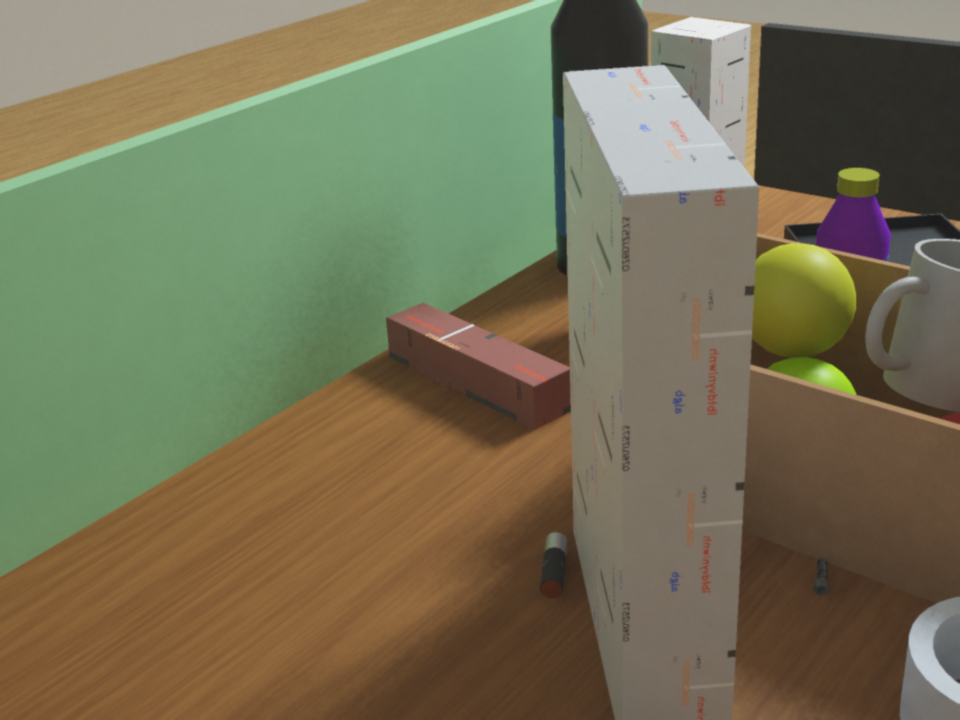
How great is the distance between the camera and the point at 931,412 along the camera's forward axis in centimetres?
92.3

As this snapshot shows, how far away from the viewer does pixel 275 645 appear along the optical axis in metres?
0.749

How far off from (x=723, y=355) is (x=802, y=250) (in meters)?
0.343

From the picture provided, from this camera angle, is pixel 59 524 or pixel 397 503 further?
pixel 59 524

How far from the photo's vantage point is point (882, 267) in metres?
0.903

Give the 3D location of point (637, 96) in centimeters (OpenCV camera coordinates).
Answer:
(8.0, -13.4, 64.0)

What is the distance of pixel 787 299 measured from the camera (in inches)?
33.46

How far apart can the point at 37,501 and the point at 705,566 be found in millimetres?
536

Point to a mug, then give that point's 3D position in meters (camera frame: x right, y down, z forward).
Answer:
(923, 327), at (0.278, -0.020, 0.785)

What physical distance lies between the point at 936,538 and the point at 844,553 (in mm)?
64

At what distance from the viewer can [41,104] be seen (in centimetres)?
522.4

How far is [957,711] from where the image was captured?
612 millimetres

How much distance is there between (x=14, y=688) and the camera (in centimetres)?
72.7

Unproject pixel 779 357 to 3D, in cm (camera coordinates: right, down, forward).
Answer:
(23.6, -0.2, 99.0)

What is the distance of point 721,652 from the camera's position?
2.055ft

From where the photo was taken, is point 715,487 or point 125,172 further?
point 125,172

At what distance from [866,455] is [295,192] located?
0.532 meters

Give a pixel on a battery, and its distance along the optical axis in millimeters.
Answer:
[553, 565], 780 millimeters
